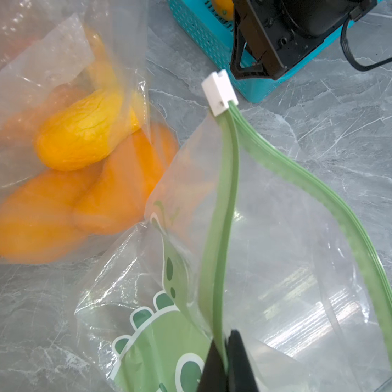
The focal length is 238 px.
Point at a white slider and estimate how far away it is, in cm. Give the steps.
Pixel: (219, 92)
Opposite edges: (212, 73), (226, 110)
Span in the image = sqrt((226 - 212)^2 + (110 - 73)^2) = 40 px
Real span ≈ 1.8 cm
Distance from the camera = focal length * real span / span in the image = 238 * 1.8 / 40 = 10.7 cm
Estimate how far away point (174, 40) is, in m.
0.377
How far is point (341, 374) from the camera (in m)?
0.318
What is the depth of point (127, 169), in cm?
25.2
